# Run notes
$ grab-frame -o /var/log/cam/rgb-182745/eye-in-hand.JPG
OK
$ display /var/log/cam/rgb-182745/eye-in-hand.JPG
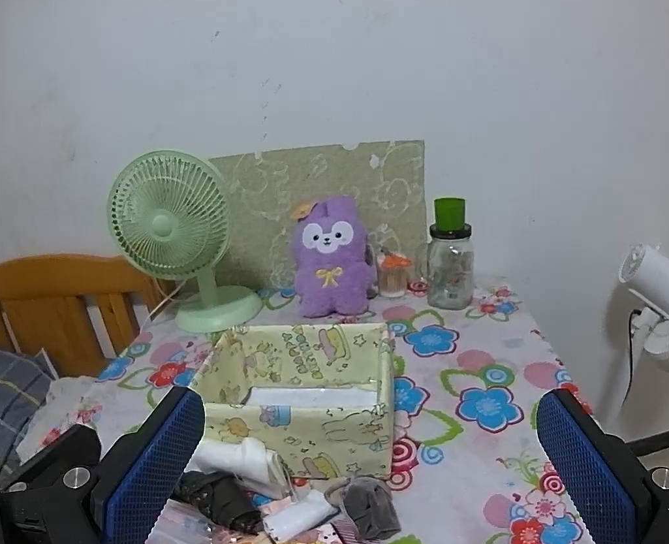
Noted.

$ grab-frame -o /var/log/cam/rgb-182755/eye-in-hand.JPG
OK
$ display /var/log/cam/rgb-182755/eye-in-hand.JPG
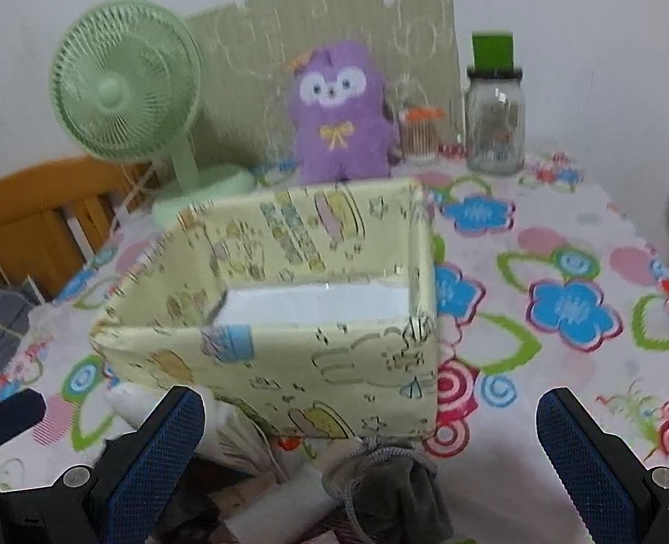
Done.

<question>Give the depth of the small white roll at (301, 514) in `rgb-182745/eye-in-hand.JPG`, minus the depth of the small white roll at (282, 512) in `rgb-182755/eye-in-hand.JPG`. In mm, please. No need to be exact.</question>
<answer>123mm</answer>
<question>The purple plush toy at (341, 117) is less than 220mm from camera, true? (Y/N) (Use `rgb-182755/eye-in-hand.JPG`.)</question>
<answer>N</answer>
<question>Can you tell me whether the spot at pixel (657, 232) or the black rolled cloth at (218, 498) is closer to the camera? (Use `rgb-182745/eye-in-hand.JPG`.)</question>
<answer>the black rolled cloth at (218, 498)</answer>
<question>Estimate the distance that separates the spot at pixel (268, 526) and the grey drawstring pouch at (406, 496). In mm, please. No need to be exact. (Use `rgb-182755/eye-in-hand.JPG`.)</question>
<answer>approximately 76mm</answer>
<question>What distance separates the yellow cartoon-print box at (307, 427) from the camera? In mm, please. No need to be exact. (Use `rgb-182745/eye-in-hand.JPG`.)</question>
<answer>approximately 335mm</answer>
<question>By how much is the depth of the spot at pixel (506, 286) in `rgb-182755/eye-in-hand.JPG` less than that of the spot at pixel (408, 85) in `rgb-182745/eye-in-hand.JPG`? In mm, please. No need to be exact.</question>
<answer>373mm</answer>
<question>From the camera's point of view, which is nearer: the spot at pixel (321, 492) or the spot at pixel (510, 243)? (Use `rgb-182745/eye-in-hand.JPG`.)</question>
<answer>the spot at pixel (321, 492)</answer>
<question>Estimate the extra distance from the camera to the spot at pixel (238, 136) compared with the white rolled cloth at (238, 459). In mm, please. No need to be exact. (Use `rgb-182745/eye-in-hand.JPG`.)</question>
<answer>approximately 438mm</answer>
